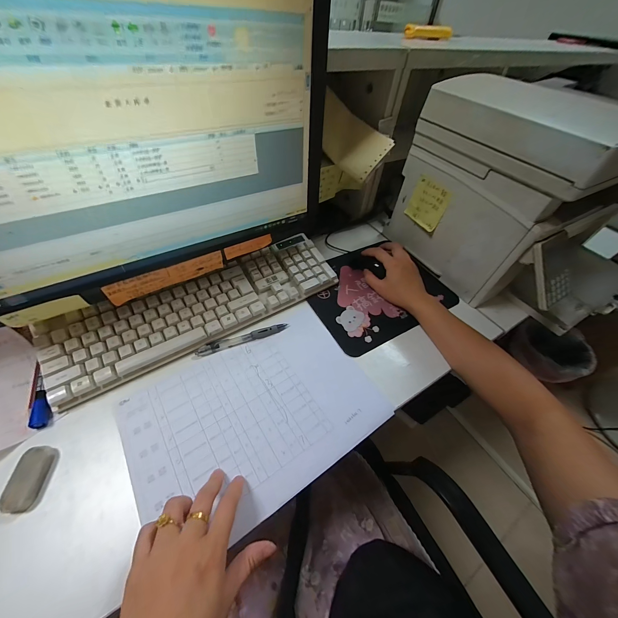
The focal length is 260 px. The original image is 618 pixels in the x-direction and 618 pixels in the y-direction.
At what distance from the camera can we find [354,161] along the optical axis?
1.538ft

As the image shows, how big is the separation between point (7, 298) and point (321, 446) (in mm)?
386

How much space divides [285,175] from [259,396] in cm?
31.1

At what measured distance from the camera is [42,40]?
0.650ft

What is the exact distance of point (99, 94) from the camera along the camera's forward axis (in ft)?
0.759

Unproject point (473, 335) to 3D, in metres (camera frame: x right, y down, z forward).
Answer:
(0.237, 0.038, 0.379)

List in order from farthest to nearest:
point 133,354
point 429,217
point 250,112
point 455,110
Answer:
1. point 429,217
2. point 455,110
3. point 133,354
4. point 250,112

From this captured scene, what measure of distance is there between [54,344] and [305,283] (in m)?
0.350

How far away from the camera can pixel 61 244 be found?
0.922 ft

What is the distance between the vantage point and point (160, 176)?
0.294m

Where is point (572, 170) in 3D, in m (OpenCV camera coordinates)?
(0.295, -0.155, 0.294)

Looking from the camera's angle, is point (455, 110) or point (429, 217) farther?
point (429, 217)

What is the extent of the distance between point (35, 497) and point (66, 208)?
29.3cm

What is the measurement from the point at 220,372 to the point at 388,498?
1.351ft

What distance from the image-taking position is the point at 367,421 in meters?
0.336

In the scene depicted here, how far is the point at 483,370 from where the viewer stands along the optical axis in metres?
0.351

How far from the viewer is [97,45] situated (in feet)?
0.700

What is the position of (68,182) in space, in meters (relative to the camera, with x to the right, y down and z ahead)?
(-0.233, -0.122, 0.255)

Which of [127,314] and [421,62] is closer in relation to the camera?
[127,314]

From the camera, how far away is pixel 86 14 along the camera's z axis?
0.660 feet

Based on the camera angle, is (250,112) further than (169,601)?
Yes

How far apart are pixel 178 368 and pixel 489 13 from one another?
178.1cm

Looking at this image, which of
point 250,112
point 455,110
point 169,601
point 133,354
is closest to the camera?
point 169,601
